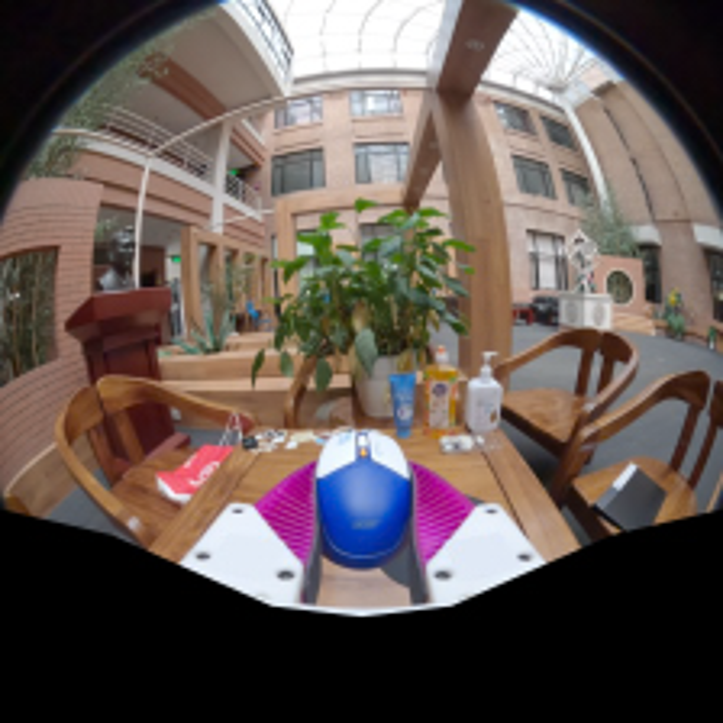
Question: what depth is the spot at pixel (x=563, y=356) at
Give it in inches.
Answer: Approx. 131.2 in.

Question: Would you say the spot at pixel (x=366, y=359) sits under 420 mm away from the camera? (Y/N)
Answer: N.

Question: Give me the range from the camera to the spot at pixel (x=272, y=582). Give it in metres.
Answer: Approx. 0.059 m.

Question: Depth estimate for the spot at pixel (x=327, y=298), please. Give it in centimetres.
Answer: Approx. 108.8 cm.

